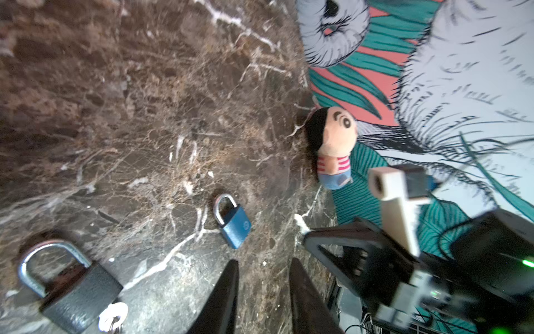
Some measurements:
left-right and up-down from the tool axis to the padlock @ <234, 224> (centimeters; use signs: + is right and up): -3.0, -7.6
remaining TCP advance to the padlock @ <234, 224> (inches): 4.2
